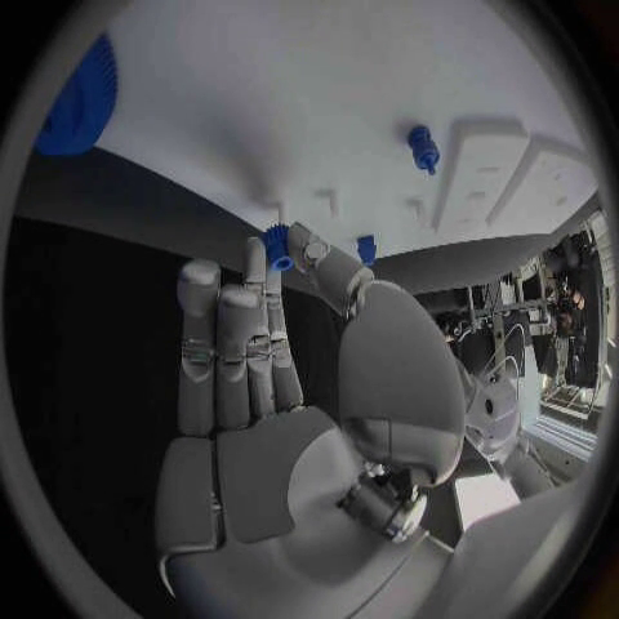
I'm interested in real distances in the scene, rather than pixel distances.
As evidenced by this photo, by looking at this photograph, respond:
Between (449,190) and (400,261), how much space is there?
19.0cm

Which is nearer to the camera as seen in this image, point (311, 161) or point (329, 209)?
point (311, 161)

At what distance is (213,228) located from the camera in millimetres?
159

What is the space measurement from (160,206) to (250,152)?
9.6 centimetres

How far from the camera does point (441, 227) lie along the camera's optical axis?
0.145 m

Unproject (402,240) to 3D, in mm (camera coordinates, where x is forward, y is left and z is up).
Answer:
(186, -120, 67)

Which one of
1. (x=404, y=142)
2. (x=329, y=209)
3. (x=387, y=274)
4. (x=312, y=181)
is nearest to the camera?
(x=404, y=142)

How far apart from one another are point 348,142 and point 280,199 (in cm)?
6.3

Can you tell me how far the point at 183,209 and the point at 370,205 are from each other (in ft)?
0.527

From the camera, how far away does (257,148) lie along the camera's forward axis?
80 mm

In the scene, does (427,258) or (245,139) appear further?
(427,258)

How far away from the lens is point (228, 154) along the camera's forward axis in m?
0.080

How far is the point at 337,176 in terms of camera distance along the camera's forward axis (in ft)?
0.336

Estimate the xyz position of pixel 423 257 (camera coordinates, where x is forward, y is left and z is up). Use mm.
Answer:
(248, -201, 70)

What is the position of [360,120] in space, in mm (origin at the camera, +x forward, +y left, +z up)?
(65, -28, 75)

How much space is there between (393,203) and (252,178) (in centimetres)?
11.2

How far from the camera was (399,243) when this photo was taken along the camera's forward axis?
193 mm

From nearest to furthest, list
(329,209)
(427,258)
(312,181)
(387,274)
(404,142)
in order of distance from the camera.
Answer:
(404,142) → (312,181) → (329,209) → (427,258) → (387,274)

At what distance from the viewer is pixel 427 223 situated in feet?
0.477

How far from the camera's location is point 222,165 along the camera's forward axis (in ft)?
0.283

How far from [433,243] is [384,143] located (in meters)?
0.163

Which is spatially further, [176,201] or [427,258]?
[427,258]

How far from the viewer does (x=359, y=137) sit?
0.244 ft
